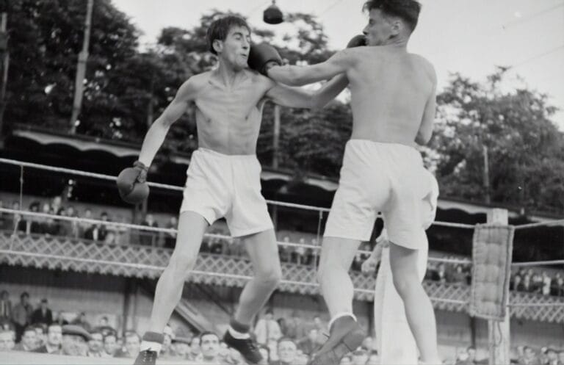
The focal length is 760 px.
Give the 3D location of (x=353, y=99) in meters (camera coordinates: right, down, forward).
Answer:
(0.23, -0.27, 2.45)

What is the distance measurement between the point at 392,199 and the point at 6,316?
9.20 meters

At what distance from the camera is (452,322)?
15367mm

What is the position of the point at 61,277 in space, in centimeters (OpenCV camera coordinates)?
(-372, 161, 1287)

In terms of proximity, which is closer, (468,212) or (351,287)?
(351,287)

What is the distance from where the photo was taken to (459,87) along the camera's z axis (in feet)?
73.1

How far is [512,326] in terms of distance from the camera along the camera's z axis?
15.8 m

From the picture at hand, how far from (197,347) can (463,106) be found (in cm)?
1739

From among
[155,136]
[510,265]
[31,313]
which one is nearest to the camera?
[155,136]

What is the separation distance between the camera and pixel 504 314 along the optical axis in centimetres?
452

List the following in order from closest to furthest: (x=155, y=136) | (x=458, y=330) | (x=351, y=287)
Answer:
1. (x=351, y=287)
2. (x=155, y=136)
3. (x=458, y=330)

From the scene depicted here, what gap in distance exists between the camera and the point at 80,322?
10.2 meters

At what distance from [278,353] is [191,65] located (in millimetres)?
11370

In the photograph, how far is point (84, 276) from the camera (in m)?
13.0

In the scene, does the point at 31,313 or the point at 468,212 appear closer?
the point at 31,313

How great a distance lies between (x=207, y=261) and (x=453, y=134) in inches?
473

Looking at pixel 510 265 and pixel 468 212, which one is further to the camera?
pixel 468 212

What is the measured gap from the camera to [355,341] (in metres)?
2.17

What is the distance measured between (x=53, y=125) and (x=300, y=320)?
6.45 m

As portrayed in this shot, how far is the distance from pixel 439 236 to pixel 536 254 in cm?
242

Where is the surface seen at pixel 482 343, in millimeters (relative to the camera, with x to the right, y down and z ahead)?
(4107, 3301, 15672)

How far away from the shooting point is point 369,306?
1507 centimetres

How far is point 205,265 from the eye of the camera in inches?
494
